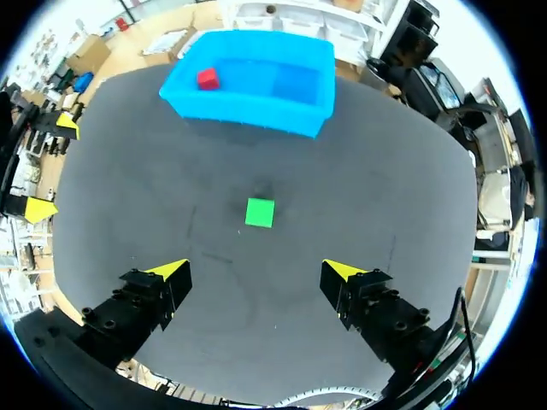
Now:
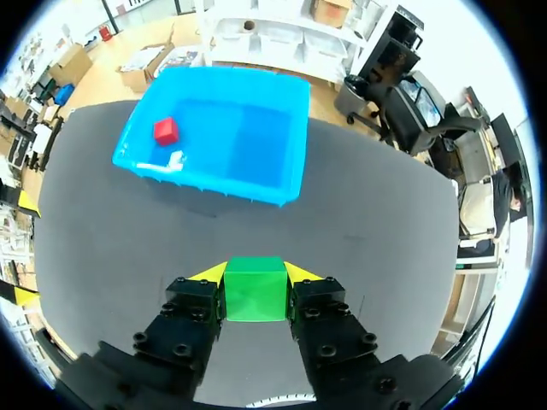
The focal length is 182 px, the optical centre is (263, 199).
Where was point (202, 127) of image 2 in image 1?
[240, 78]
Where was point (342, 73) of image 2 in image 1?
[363, 56]
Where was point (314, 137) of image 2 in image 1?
[339, 91]
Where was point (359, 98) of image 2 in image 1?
[380, 80]
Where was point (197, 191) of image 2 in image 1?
[237, 126]
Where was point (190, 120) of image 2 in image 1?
[228, 74]
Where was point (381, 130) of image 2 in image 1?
hidden
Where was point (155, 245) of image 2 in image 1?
[190, 175]
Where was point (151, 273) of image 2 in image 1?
[182, 204]
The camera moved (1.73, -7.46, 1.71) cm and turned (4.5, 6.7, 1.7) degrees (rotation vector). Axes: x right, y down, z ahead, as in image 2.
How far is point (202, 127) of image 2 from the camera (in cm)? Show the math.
Match in image 1: (240, 78)
Lens distortion: too large to triangulate
Estimated depth ≈ 24.8 cm
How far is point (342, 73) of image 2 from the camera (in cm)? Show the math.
Match in image 1: (363, 56)
Lens distortion: too large to triangulate
Estimated depth ≈ 103.2 cm
